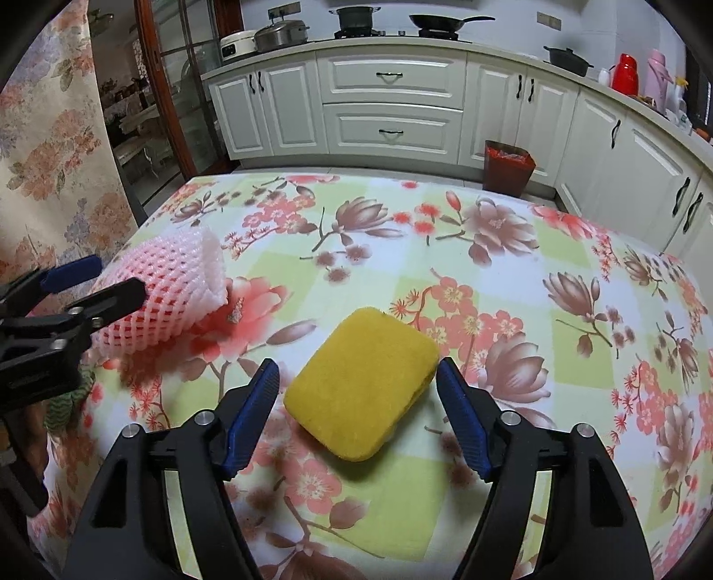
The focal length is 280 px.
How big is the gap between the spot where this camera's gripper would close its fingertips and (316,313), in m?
0.059

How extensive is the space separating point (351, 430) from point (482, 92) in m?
1.445

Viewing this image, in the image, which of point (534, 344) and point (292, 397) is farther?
point (534, 344)

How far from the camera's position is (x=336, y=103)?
1.195 meters

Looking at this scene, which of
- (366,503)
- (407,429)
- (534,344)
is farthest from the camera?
(534,344)

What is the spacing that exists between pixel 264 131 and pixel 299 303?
1.679 metres

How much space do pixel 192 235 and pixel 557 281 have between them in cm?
27.3

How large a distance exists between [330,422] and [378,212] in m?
0.185

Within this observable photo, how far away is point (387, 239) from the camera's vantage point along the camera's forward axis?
0.213 metres

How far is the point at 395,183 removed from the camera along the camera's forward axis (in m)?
0.267

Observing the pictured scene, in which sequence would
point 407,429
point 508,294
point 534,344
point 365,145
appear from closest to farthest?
point 407,429
point 534,344
point 508,294
point 365,145

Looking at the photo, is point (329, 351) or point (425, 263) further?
point (425, 263)

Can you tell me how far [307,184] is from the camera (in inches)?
11.08

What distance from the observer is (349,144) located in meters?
1.382

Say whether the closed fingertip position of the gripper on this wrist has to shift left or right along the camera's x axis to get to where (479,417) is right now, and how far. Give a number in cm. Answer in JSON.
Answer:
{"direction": "right", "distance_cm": 3.7}

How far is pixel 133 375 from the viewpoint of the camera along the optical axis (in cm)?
15.1

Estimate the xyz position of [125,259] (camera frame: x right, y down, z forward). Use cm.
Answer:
(-16.6, -2.5, 14.3)

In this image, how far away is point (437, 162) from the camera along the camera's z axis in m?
1.340

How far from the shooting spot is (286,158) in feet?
5.119

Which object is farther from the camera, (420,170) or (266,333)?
(420,170)

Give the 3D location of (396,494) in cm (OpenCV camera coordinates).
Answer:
(1.8, 9.6, 10.6)

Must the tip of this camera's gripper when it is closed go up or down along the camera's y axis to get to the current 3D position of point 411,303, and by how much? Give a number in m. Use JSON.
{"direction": "up", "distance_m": 0.031}

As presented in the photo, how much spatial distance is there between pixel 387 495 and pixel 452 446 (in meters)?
0.041

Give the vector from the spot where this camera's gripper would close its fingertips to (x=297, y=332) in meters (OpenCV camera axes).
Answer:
(-0.039, -0.013, 0.039)

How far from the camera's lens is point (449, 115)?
109.6 cm

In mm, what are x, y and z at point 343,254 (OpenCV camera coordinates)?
(-11, -30, 207)

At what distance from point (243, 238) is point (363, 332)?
163 millimetres
